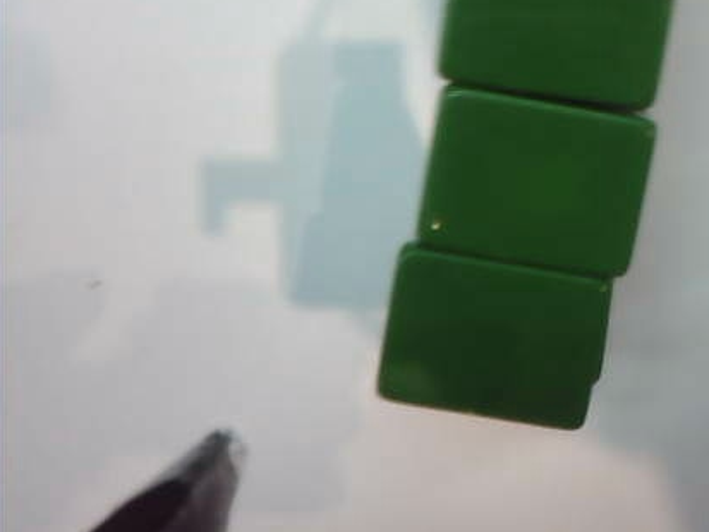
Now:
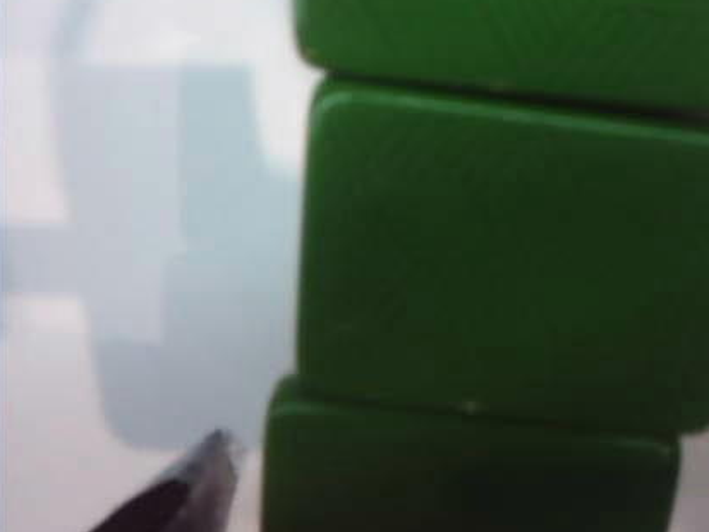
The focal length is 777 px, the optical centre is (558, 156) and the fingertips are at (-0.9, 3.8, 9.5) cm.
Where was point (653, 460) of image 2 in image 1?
[597, 291]
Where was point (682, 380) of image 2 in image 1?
[611, 245]
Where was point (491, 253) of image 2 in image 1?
[520, 173]
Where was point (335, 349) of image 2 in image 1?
[440, 221]
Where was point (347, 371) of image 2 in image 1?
[445, 234]
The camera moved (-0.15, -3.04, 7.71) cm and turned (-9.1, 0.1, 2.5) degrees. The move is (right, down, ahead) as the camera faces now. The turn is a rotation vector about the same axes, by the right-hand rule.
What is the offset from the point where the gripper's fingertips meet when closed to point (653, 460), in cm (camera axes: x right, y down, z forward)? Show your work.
Same point in image 1: (597, 291)
Lens distortion: small
With the camera's turn undone = (597, 291) rotated by (9.1, -0.1, -2.5) degrees = (598, 165)
Shift in y = 165 − 460 = -295 px
Pixels from centre = 165 − 156 = 9 px
Depth = (focal length × move down − pixels from centre × move ahead) ÷ shift = (777 × (-3.04) − 9 × 7.71) ÷ (-295) = (-2362.08 − 69.39) ÷ (-295) = -2431.47 ÷ (-295) = 8.2 cm
Right of the camera = (x − centre x) × depth ÷ focal length = (653 − 558) × 8.2 ÷ 777 = 1.0 cm
Down from the camera = (y − centre y) × depth ÷ focal length = (460 − 156) × 8.2 ÷ 777 = 3.2 cm
Offset = (right, down, depth) − fingertips = (1.0, 3.2, 8.2) − (-0.9, 3.8, 9.5) = (1.9, -0.6, -1.3) cm
Would closing now pinch that exact spot? maybe
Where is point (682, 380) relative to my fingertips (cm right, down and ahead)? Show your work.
Same point in image 1: (611, 245)
Lens distortion: small
With the camera's turn undone = (611, 245) rotated by (9.1, -0.1, -2.5) degrees = (610, 119)
Shift in y = 119 − 380 = -261 px
Pixels from centre = 119 − 156 = -37 px
Depth = (focal length × move down − pixels from centre × move ahead) ÷ shift = (777 × (-3.04) − (-37) × 7.71) ÷ (-261) = (-2362.08 − (-285.27)) ÷ (-261) = -2076.81 ÷ (-261) = 8.0 cm
Right of the camera = (x − centre x) × depth ÷ focal length = (682 − 558) × 8.0 ÷ 777 = 1.3 cm
Down from the camera = (y − centre y) × depth ÷ focal length = (380 − 156) × 8.0 ÷ 777 = 2.3 cm
Offset = (right, down, depth) − fingertips = (1.3, 2.3, 8.0) − (-0.9, 3.8, 9.5) = (2.2, -1.5, -1.5) cm
Would closing now pinch that exact spot? no
